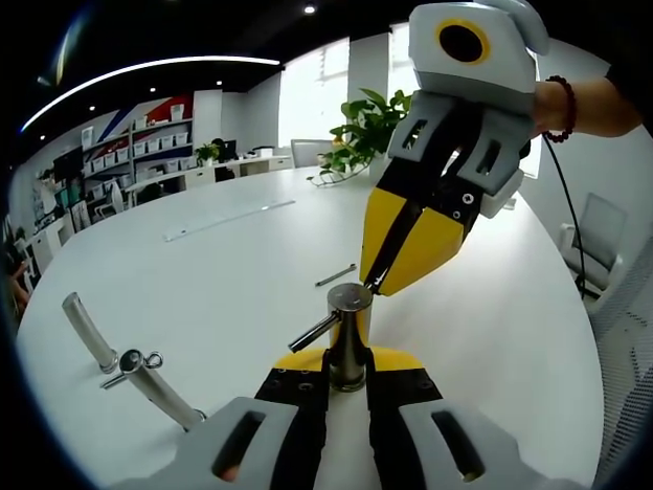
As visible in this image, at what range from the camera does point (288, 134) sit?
3.908 m

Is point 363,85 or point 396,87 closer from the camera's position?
point 396,87

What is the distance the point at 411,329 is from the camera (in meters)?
0.150

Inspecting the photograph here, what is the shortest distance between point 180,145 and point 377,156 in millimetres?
5060

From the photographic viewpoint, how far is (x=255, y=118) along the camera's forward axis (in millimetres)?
4549

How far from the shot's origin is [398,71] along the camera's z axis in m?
2.014

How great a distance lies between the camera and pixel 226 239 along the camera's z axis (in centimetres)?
31.0

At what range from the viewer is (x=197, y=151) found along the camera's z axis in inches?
109.48

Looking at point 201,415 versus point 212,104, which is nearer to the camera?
point 201,415

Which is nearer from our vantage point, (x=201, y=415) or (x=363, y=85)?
(x=201, y=415)

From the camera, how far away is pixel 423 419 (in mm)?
45

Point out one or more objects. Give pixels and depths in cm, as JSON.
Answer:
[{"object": "cotter pin", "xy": [314, 333], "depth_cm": 8.2}]

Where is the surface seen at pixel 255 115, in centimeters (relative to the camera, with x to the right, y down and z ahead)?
(-175.0, -310.3, 449.9)

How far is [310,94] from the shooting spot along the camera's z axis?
3230 mm

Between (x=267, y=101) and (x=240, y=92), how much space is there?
143.1 centimetres

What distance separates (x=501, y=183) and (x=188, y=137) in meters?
5.585

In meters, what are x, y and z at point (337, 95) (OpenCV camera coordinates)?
(0.126, -2.301, 2.858)

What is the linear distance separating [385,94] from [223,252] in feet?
9.330
